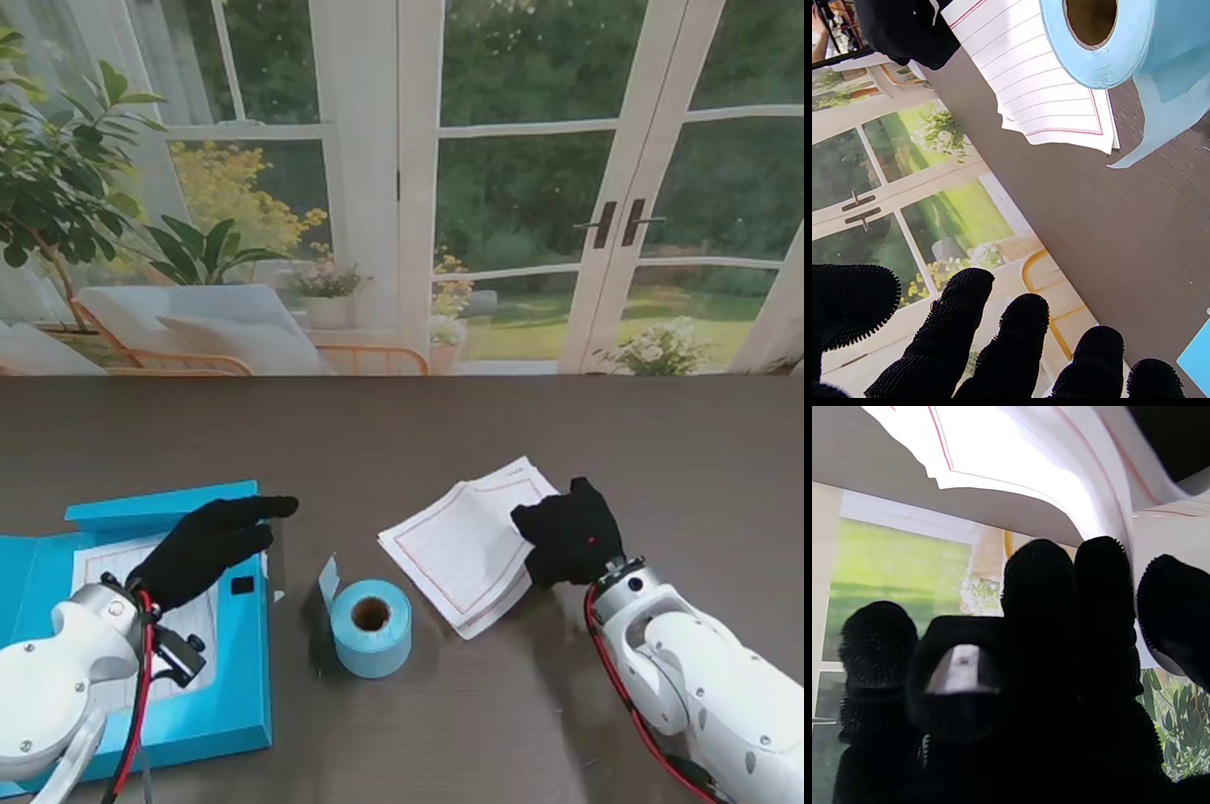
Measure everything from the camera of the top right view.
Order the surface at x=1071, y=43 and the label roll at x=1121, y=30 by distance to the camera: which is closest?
The label roll at x=1121, y=30
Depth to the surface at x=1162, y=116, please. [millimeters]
About 183 millimeters
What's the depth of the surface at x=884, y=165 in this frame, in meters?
About 0.708 meters
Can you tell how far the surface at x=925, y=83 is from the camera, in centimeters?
About 92.1 centimeters
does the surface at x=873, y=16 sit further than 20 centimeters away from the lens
Yep
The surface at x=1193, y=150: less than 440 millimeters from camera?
Yep
